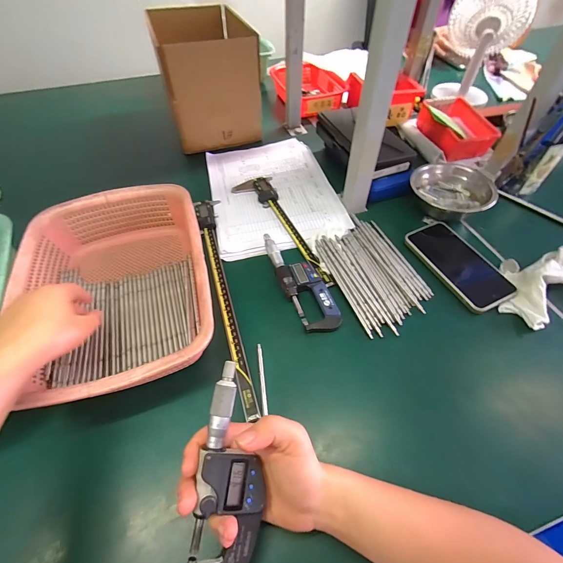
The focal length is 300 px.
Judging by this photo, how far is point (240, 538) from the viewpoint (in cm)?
23.7

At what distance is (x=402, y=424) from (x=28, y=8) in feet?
7.334

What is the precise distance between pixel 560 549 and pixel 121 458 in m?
0.946

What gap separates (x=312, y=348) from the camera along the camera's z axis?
380 millimetres

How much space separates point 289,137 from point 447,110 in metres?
0.341

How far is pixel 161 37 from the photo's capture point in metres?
0.647

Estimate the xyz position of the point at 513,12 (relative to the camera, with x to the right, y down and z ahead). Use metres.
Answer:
(0.450, -0.520, 0.585)

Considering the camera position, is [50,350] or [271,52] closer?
[50,350]

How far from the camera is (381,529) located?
0.756 feet

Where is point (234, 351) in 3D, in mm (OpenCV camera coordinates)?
(-57, 86, 372)

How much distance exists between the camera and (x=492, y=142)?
0.564 meters

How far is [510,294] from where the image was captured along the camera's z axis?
15.72 inches

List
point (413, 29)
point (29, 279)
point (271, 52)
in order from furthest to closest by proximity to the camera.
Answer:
point (271, 52)
point (413, 29)
point (29, 279)

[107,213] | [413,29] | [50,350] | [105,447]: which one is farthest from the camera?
[413,29]

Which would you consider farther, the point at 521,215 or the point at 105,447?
the point at 521,215

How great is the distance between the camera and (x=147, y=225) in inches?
19.05

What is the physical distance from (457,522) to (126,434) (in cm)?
31.9

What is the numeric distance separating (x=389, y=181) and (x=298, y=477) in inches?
18.18

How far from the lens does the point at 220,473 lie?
9.18 inches

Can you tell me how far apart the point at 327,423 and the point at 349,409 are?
0.032 meters

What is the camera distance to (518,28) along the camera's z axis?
62.6 cm

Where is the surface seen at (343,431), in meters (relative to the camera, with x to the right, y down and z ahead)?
(0.066, 0.159, 0.322)

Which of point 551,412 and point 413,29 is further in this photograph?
point 413,29
